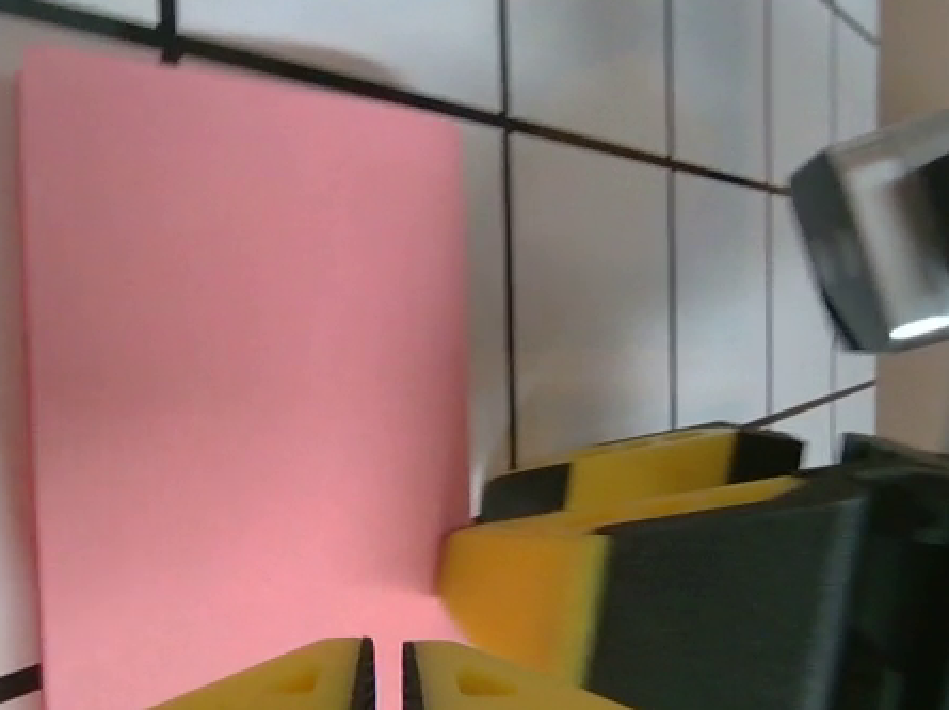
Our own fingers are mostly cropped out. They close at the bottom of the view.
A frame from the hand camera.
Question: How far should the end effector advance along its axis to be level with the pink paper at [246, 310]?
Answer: 71 millimeters.

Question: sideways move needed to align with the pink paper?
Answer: Left: 25 millimeters.

